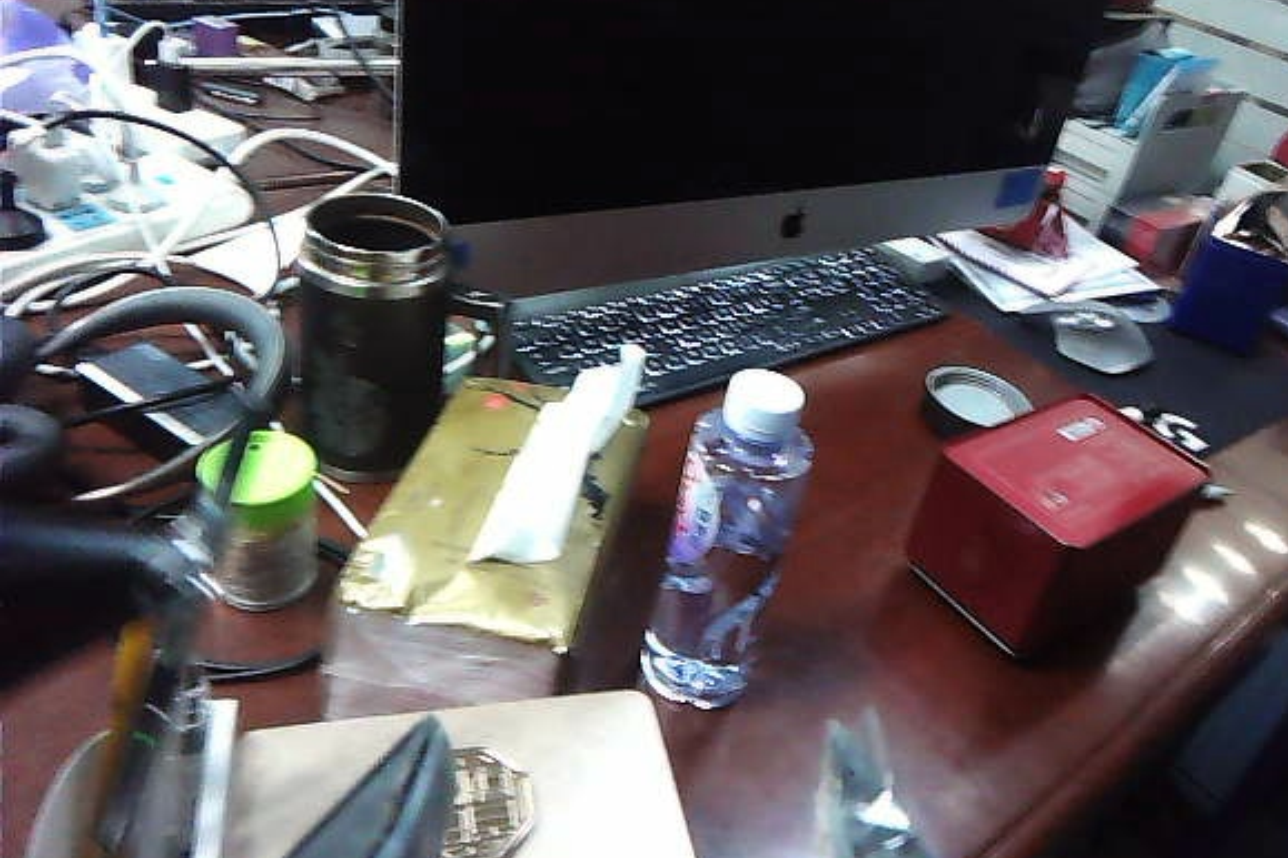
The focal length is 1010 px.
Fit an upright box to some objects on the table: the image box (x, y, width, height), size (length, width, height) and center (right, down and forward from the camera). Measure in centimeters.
- clear plastic water bottle: [641, 369, 171, 340]; [5.6, 3.6, 18.3]; [3.7, 6.3, 48.8] cm

